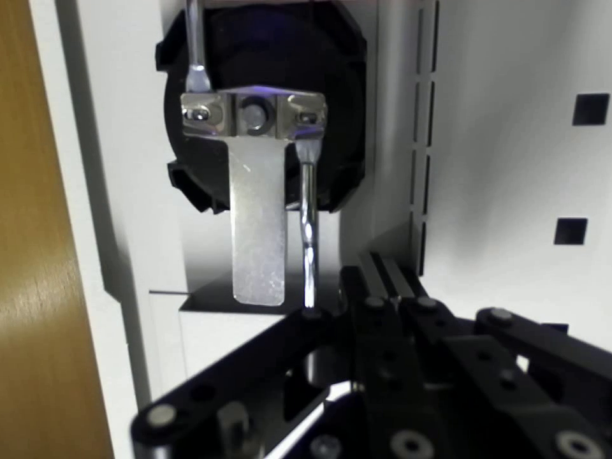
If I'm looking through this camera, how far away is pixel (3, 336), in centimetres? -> 126.9 centimetres from the camera.
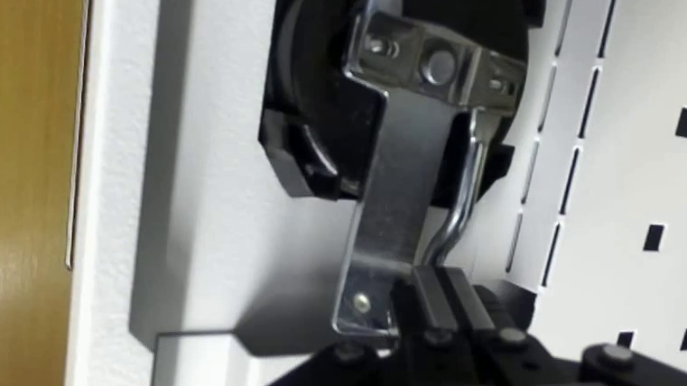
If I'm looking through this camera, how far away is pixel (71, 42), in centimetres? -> 143.9 centimetres from the camera.
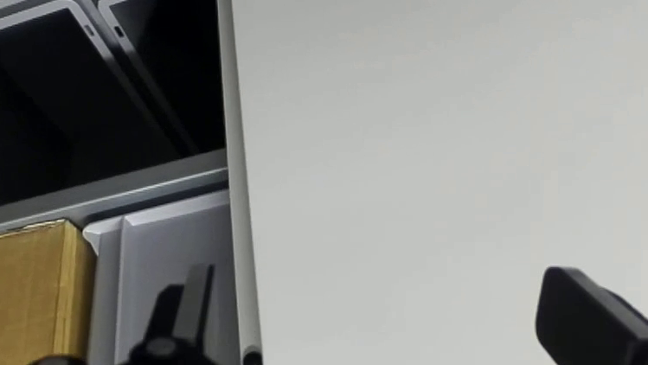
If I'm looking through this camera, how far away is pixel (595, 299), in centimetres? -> 14.1 centimetres from the camera.
